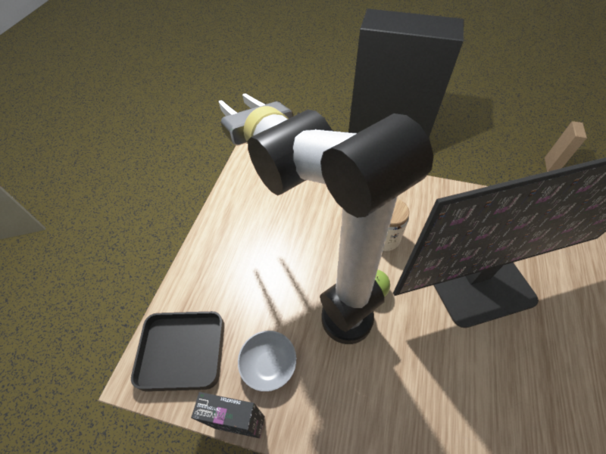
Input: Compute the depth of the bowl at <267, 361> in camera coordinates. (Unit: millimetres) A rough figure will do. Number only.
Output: 767
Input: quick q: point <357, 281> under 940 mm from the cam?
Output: Yes
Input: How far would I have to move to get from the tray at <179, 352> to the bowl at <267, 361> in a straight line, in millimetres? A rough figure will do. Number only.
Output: 197
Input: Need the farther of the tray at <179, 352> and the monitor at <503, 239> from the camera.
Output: tray
